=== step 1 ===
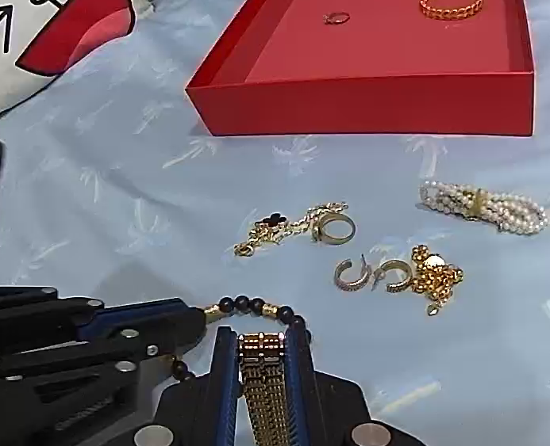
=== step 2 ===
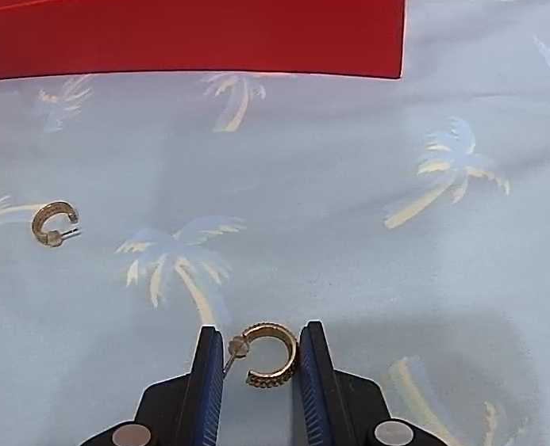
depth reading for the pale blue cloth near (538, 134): 6.7 in
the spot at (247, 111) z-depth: 7.7 in
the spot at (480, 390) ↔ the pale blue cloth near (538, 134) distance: 4.2 in
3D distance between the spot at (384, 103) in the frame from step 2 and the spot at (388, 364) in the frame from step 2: 4.3 in
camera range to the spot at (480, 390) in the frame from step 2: 4.5 in
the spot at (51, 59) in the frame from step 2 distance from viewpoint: 8.9 in
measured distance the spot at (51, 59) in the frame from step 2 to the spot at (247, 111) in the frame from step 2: 4.6 in
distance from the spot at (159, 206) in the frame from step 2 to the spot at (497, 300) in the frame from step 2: 4.5 in
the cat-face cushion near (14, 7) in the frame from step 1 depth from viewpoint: 21.6 in
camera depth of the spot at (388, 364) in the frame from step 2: 4.9 in
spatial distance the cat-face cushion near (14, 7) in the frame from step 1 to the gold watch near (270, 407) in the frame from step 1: 25.5 in
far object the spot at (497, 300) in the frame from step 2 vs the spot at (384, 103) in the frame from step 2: The spot at (384, 103) in the frame from step 2
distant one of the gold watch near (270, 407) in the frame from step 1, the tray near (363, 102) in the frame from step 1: The tray
